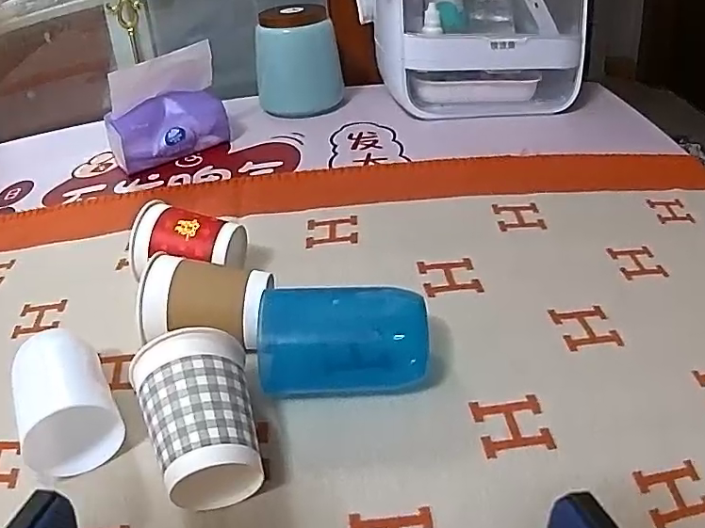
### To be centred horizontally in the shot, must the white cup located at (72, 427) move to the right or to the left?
Right

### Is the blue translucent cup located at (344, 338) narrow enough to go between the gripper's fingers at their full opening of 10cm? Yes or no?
Yes

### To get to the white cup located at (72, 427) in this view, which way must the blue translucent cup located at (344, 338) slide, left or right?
Left

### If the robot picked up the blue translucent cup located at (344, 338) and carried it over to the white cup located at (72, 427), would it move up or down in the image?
Down

